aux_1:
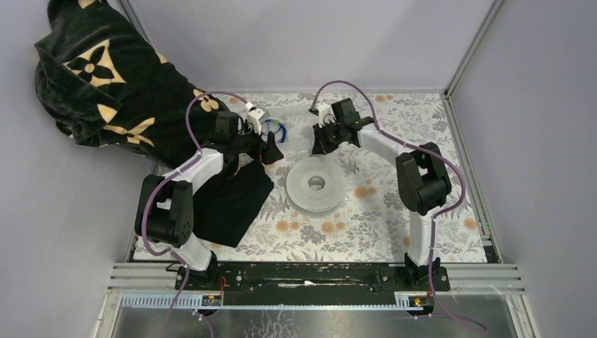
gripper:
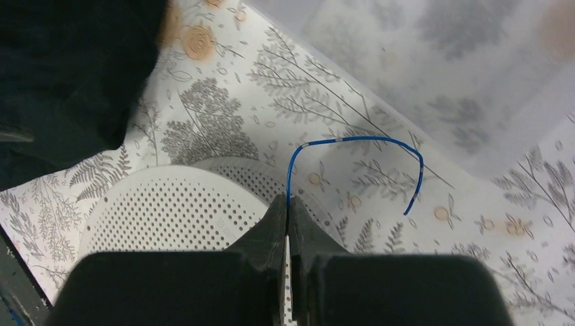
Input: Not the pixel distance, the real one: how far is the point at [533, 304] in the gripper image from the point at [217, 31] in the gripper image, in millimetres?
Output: 289 millimetres.
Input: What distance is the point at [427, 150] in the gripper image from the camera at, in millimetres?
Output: 191 millimetres.
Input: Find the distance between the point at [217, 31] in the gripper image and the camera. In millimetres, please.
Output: 233 millimetres.
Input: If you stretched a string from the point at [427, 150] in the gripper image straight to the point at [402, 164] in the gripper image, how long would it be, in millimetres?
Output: 18 millimetres.
